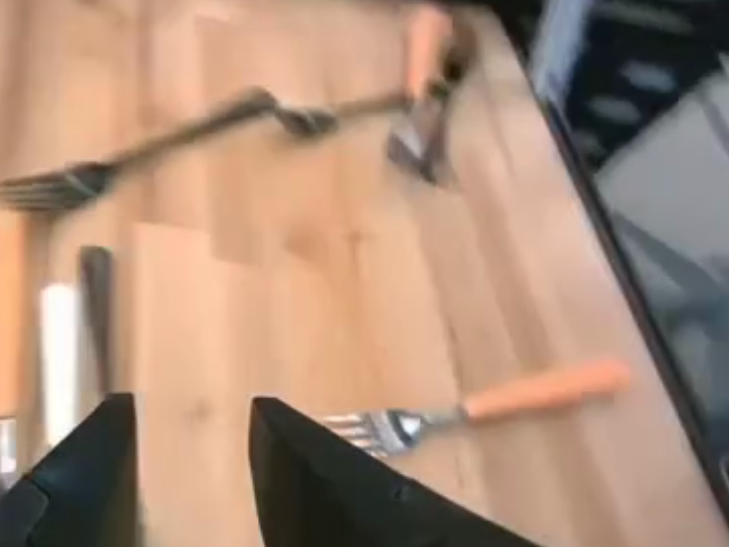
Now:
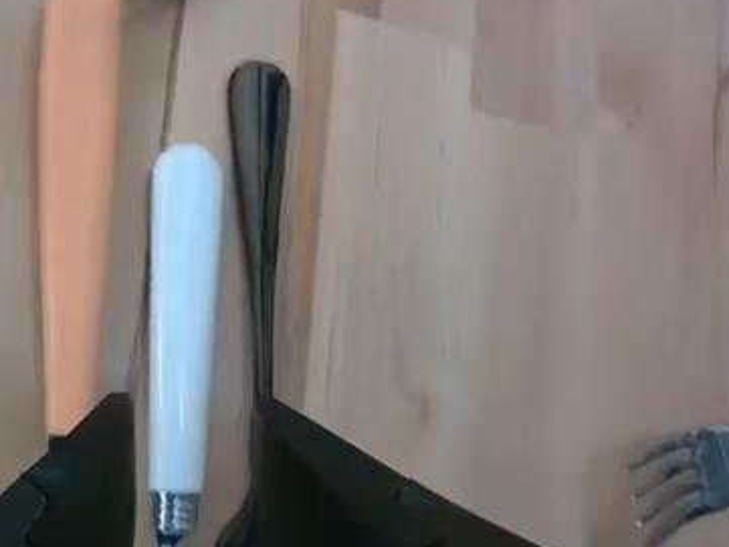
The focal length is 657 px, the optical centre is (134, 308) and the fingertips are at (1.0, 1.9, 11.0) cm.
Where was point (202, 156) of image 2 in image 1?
[66, 288]
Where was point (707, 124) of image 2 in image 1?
[349, 260]
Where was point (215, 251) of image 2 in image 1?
[75, 333]
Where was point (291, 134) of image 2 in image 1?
[114, 279]
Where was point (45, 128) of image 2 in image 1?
out of view
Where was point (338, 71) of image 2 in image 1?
[138, 251]
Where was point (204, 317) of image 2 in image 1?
[73, 365]
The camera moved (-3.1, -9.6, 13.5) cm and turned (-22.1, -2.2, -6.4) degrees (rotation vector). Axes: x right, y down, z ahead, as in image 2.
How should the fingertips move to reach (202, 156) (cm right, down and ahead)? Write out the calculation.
In image 1: (66, 288)
Lens distortion: small
Without the rotation = (66, 288) rotated by (22.1, 2.2, 6.4) degrees = (105, 12)
Shift in y = 12 - 156 = -144 px
Pixels from centre = 12 - 308 = -296 px
Depth = (focal length · move down - pixels from centre · move ahead) / shift = (657 · (-9.6) - (-296) · 13.5) / (-144) = (-6307.2 - (-3996)) / (-144) = -2311.2 / (-144) = 16.0 cm
Right of the camera = (x - centre x) · depth / focal length = (202 - 134) · 16.0 / 657 = 1.7 cm
Down from the camera = (y - centre y) · depth / focal length = (156 - 308) · 16.0 / 657 = -3.7 cm
From the fingertips = (right, down, depth) - fingertips = (1.7, -3.7, 16.0) - (1.0, 1.9, 11.0) = (0.7, -5.6, 5.0) cm
Between the fingers? no
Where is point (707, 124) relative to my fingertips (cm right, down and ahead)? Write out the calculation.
In image 1: (349, 260)
Lens distortion: small
Without the rotation = (349, 260) rotated by (22.1, 2.2, 6.4) degrees = (422, 12)
Shift in x = 422 - 707 = -285 px
Pixels from centre = 422 - 134 = 288 px
Depth = (focal length · move right - pixels from centre · move ahead) / shift = (657 · (-3.1) - 288 · 13.5) / (-285) = (-2036.7 - 3888) / (-285) = -5924.7 / (-285) = 20.8 cm
Right of the camera ≈ 18.4 cm
Down from the camera ≈ -5.9 cm
From the fingertips = (right, down, depth) - fingertips = (18.4, -5.9, 20.8) - (1.0, 1.9, 11.0) = (17.4, -7.8, 9.8) cm
Between the fingers? no
